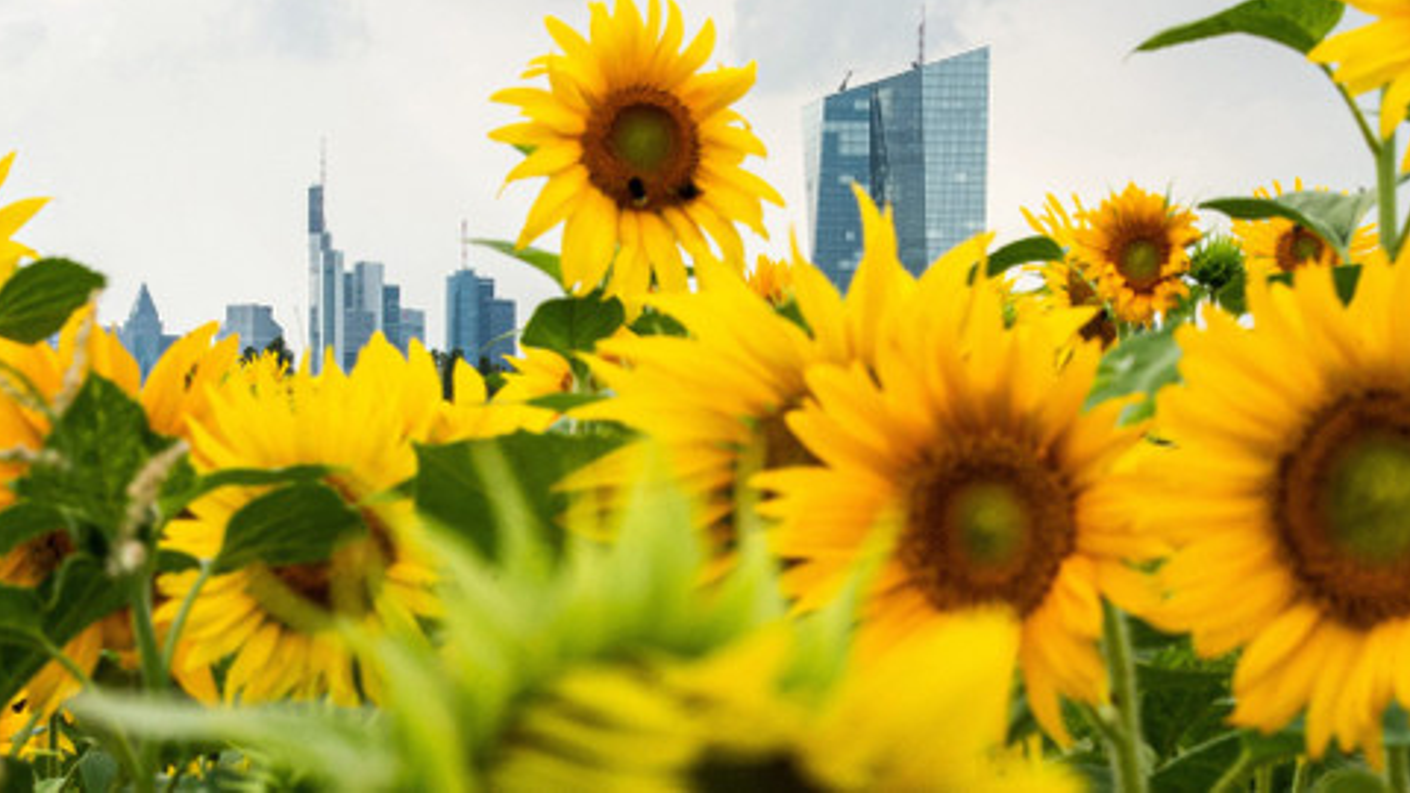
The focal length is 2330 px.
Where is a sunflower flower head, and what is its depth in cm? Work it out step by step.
Location: (962, 483)
Edges: (868, 259), (1061, 735)
Size in the image = √((1061 - 868)² + (735 - 259)²) = 514 px
True size ≈ 21.6 cm
Depth = focal length · true size / size in the image = 2330 · 21.6 / 514 = 97.9 cm
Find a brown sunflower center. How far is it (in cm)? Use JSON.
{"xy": [1387, 503], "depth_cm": 106.9}
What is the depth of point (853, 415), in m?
0.965
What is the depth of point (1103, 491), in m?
0.975
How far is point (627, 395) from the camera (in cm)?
102.1
